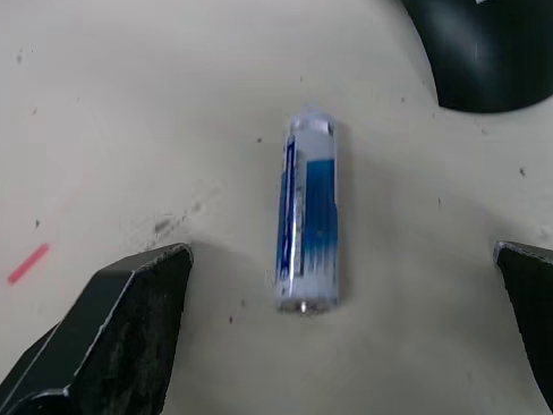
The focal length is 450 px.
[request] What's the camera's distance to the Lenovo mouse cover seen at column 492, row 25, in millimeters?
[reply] 116 mm
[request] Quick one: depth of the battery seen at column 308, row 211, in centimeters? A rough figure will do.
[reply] 10 cm
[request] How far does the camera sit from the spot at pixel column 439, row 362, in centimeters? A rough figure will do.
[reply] 9 cm
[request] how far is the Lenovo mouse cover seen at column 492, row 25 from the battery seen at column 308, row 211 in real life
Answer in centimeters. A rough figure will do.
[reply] 7 cm
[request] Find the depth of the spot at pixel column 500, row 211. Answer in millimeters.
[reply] 108 mm
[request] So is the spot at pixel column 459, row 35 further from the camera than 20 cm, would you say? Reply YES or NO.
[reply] NO
